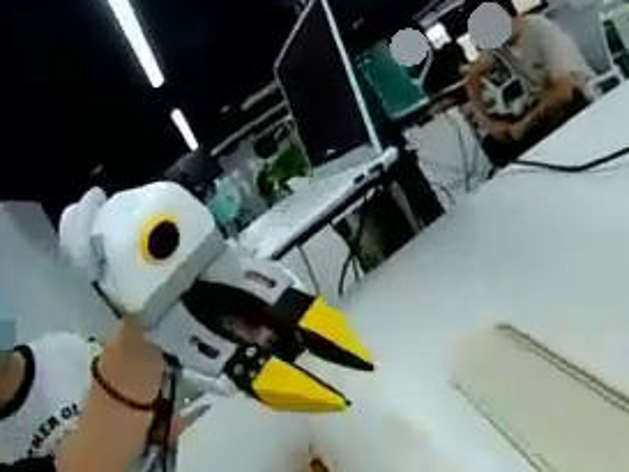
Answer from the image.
> Is the spot at pixel (342, 157) located more distant from the camera compared to the spot at pixel (574, 459)? Format: JSON
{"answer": true}
> In this picture, how far from the camera is the spot at pixel (468, 150) (m)? A rough figure will do. Format: JSON
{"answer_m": 1.99}
> Which sits in front relative to the camera, the spot at pixel (148, 37) or the spot at pixel (125, 277)? Format: JSON
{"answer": "spot at pixel (125, 277)"}
> Which is the far one, the spot at pixel (570, 401) or the spot at pixel (194, 434)? Format: JSON
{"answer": "spot at pixel (194, 434)"}
> So how far is the spot at pixel (570, 401) from the spot at pixel (468, 150) (m)? A rough figure will do. Format: JSON
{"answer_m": 1.90}
